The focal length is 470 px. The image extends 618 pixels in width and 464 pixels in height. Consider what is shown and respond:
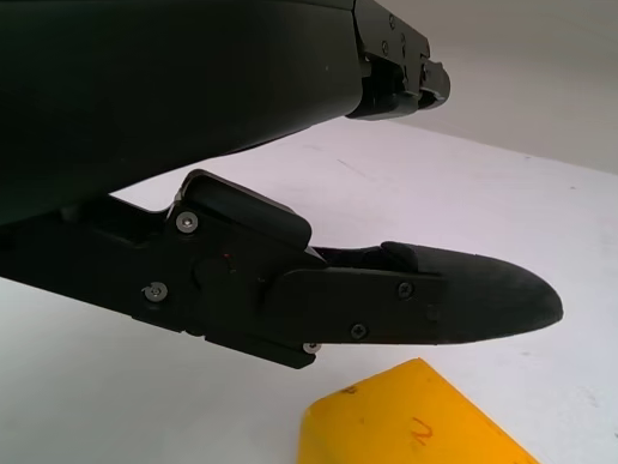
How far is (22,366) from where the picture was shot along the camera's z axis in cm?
20.2

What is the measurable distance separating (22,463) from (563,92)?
511 millimetres

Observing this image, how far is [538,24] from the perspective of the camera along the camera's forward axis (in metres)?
0.441

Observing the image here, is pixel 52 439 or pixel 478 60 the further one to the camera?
pixel 478 60

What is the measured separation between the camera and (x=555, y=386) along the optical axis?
0.697ft

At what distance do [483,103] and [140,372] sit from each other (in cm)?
44.0

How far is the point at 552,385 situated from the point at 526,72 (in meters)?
0.361

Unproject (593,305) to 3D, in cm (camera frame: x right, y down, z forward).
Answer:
(16.4, 4.2, 26.7)

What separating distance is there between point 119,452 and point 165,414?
21 mm

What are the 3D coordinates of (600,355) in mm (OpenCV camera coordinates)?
(145, 61, 230)

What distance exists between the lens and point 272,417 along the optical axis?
190mm

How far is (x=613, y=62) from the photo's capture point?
0.430m

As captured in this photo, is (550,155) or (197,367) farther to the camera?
(550,155)

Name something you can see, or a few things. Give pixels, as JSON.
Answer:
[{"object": "yellow block", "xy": [419, 444]}]

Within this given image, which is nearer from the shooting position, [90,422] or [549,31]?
[90,422]

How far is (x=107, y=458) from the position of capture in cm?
16.9

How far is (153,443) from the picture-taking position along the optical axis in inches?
6.90

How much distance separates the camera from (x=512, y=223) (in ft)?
1.152
